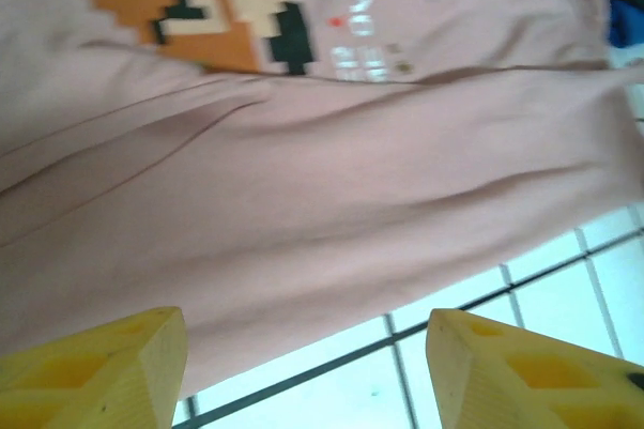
<question>Given the gripper's current pointing direction, how far ahead of the fingertips is the pink cloth near [286, 209] (meters)?</question>
<answer>0.096</answer>
<question>Find the left/right offset of the pink cloth near [286, 209] relative to the tips of the gripper. I need it in meters. Positive means left.</question>
<answer>+0.008</answer>
